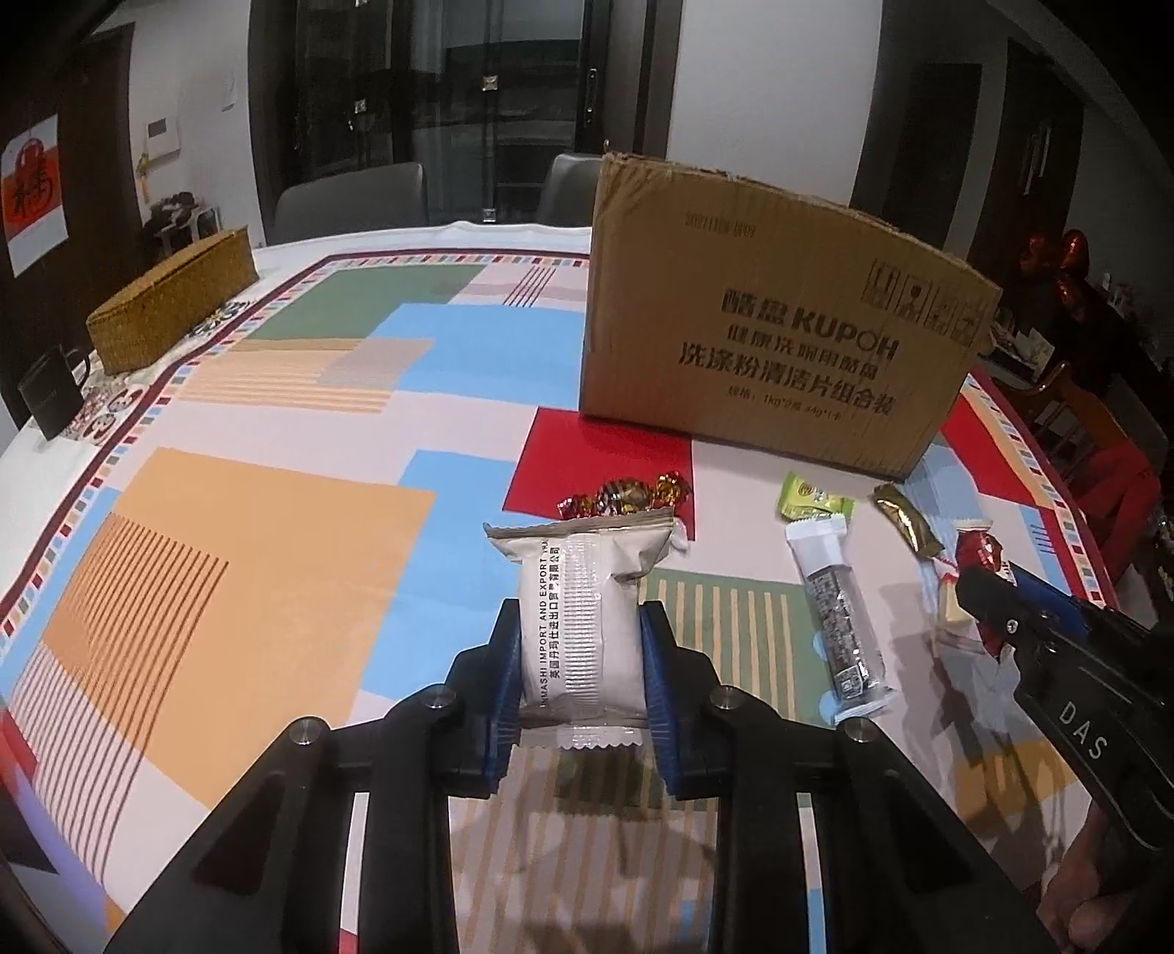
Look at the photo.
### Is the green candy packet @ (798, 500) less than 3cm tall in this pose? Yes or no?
yes

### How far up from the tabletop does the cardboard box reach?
It's 14.9cm tall.

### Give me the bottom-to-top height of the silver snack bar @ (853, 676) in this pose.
It stands 1.7cm high.

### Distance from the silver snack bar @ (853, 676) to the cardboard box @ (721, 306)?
Roughly 18.2cm in a straight line.

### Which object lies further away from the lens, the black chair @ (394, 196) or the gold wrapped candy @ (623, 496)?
The black chair is the farther one.

